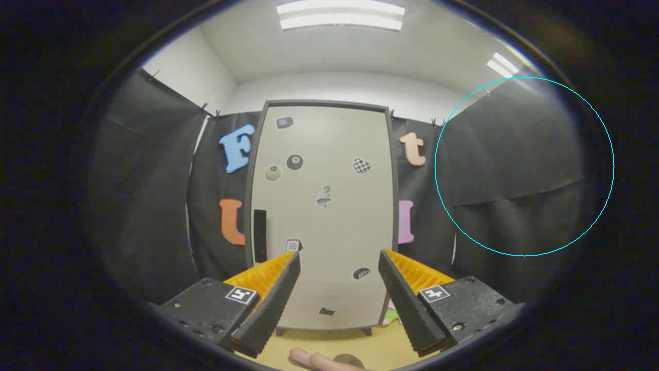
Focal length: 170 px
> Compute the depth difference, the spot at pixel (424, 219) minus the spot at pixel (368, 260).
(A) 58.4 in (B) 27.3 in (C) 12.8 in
(B)
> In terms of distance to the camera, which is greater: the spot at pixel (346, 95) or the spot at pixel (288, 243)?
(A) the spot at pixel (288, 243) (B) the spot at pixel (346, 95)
(B)
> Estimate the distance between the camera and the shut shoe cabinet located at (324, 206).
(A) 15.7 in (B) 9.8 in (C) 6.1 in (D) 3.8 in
(A)
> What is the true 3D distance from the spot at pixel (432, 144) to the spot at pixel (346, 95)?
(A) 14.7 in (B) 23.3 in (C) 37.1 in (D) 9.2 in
(C)
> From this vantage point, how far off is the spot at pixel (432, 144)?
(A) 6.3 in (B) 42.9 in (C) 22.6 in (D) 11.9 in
(B)
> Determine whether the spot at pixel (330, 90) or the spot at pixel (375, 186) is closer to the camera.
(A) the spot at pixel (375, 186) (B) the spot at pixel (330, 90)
(A)
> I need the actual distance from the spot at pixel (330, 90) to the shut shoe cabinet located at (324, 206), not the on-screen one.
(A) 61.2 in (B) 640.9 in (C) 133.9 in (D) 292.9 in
(A)
